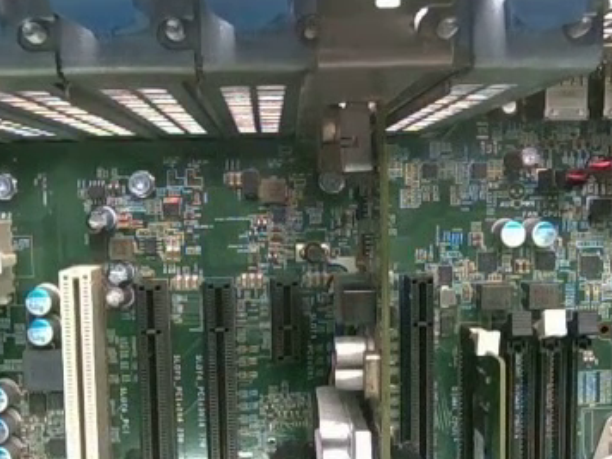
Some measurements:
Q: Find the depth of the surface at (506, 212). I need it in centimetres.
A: 21.6 cm.
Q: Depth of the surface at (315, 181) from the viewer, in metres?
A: 0.212 m.
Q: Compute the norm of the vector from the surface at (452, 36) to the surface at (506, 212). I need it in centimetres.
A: 12.3 cm.
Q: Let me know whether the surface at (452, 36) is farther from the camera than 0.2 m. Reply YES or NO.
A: NO.
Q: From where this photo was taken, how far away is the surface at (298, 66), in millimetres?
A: 103 mm.
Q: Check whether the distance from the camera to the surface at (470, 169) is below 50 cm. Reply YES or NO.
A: YES.
